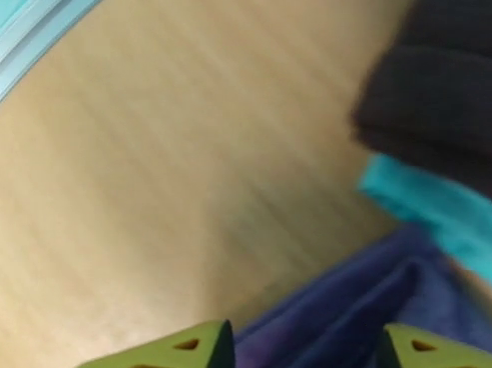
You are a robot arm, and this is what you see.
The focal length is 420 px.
What's the range from the camera to the trousers at <336, 310>? (Unit: centimetres) Leave out the unit.
11.9
How far apart sideways are the gripper tips and the trousers at <336, 310>, and in what direction? (Unit: centimetres) Leave out the unit. Use signs: + is right.
+0.6
